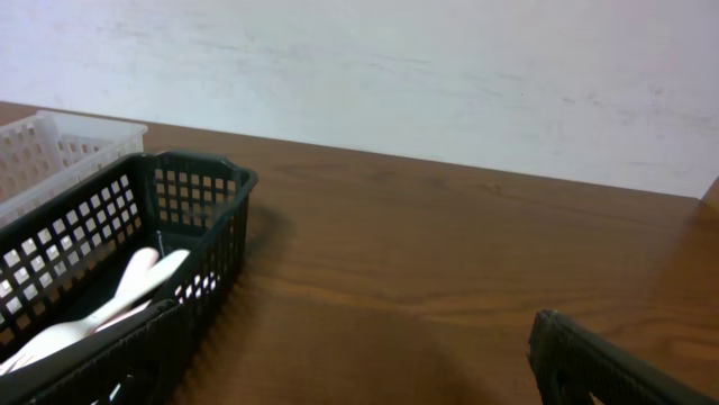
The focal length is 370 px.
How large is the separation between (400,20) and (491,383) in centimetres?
45.9

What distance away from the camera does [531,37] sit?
0.508m

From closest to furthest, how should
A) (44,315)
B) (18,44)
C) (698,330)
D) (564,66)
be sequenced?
(44,315)
(698,330)
(564,66)
(18,44)

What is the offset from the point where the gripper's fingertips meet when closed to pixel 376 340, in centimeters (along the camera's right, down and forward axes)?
(1.7, 7.8, 19.9)

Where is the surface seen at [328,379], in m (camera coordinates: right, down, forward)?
(-0.020, 0.128, 0.260)

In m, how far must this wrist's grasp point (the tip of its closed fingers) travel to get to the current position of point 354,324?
0.221

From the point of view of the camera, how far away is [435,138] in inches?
23.62

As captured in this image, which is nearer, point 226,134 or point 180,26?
point 180,26

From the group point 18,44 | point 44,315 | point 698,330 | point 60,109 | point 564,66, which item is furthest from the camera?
point 60,109

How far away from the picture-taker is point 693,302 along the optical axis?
0.376 metres

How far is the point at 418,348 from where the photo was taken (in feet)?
0.955

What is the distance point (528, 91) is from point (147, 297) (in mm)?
555

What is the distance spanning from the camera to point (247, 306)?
30.9 centimetres

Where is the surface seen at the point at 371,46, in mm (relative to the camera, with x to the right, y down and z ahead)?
(22, -226, 533)

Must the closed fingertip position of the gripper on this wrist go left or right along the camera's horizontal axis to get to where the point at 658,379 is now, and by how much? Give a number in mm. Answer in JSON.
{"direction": "right", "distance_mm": 51}

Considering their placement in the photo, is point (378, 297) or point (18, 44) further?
point (18, 44)

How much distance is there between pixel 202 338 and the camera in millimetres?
278

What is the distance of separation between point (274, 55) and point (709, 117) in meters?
0.663

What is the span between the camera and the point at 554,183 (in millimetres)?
595

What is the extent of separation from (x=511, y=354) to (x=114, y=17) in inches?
27.02

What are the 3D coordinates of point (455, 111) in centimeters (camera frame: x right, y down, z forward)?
(15.6, -14.0, 57.3)

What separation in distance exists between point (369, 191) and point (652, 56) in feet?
1.455

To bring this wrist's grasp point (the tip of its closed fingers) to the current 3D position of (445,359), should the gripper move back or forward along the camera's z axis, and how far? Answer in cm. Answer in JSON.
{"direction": "forward", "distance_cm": 19.1}

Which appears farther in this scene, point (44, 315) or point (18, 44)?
point (18, 44)

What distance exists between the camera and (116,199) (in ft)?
1.061

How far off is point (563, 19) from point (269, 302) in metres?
0.522

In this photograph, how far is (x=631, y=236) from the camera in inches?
18.82
